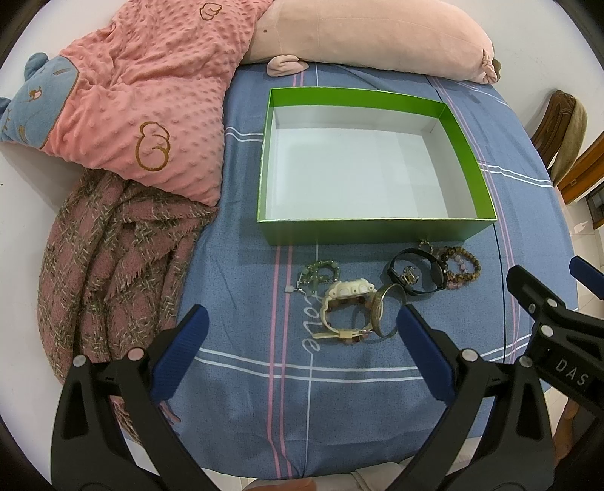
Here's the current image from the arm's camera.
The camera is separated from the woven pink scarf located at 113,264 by 19.7 centimetres.
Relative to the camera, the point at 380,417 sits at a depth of 20.5 centimetres.
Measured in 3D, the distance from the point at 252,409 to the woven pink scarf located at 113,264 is 22.8 centimetres.
